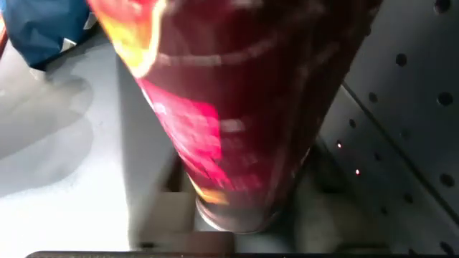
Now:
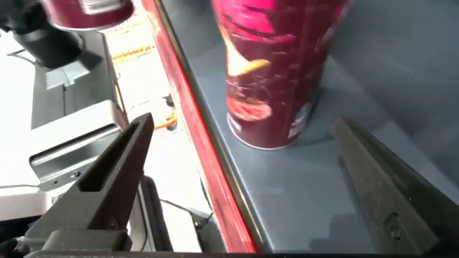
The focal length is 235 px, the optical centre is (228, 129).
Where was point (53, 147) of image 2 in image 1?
out of view
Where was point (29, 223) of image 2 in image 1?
out of view
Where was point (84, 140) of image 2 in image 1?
out of view
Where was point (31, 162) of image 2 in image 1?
out of view
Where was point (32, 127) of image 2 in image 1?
out of view
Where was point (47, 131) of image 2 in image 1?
out of view
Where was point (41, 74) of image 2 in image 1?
out of view
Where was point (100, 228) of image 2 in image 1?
on the gripper
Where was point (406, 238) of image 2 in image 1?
on the gripper
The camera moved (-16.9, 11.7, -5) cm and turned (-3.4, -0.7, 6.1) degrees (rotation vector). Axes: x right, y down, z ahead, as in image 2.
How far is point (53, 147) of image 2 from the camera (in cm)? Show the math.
Same point in image 1: out of view, so can't triangulate
Estimated depth ≈ 34.3 cm
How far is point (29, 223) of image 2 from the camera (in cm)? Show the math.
Same point in image 1: out of view, so can't triangulate
Estimated depth ≈ 29.9 cm
